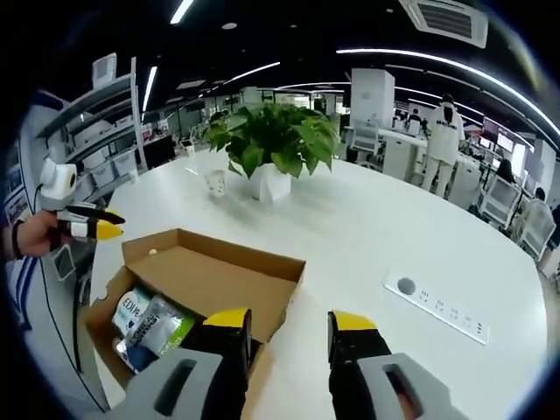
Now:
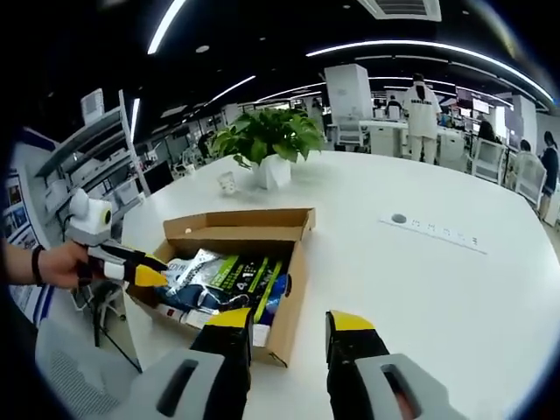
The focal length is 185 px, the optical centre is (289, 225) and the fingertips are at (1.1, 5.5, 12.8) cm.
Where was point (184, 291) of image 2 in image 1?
[133, 353]
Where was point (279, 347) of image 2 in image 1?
out of view
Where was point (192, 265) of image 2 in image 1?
[147, 312]
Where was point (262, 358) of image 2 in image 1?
out of view
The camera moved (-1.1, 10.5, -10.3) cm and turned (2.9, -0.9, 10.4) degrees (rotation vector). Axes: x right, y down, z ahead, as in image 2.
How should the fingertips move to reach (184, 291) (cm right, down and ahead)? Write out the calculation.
Match in image 1: (133, 353)
Lens distortion: too large to triangulate
Depth by eye: about 22.8 cm
Right of the camera: about -15.5 cm
Down from the camera: about 9.7 cm
Offset = (right, down, depth) - fingertips = (-15.5, 9.7, 22.8) - (1.1, 5.5, 12.8) = (-16.6, 4.2, 10.0) cm
Between the fingers? no
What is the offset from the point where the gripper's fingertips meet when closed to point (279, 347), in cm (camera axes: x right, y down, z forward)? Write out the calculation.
Match in image 1: out of view, so can't triangulate
Depth by eye: about 16.2 cm
Right of the camera: about -1.0 cm
Down from the camera: about 12.6 cm
Offset = (right, down, depth) - fingertips = (-1.0, 12.6, 16.2) - (1.1, 5.5, 12.8) = (-2.1, 7.1, 3.4) cm
Between the fingers? no
